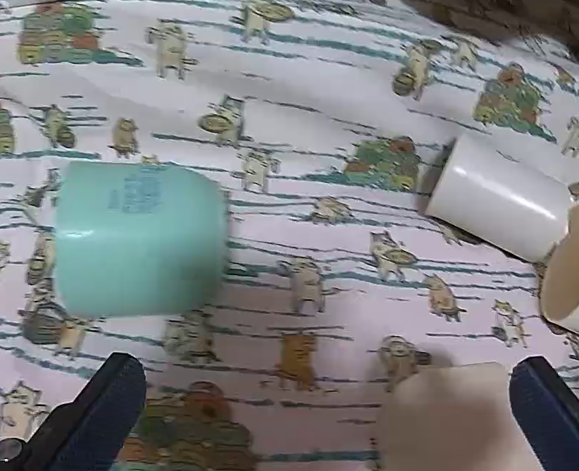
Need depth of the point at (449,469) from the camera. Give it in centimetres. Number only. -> 15.3
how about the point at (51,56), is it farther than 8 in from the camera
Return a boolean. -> True
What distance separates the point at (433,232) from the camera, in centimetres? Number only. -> 35.7
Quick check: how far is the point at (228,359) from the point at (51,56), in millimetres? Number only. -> 274
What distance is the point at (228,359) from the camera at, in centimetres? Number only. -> 24.4
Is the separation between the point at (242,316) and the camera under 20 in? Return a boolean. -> True
